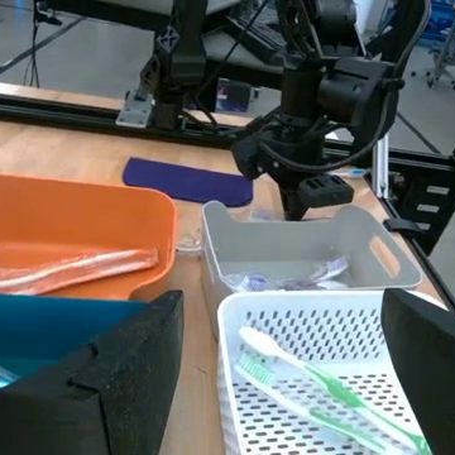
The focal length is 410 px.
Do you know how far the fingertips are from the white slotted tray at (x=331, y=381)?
around 22.1 centimetres
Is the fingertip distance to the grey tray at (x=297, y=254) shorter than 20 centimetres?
no
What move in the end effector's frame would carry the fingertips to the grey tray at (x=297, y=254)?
5.2 centimetres right, 13.5 centimetres down, 35.0 centimetres forward
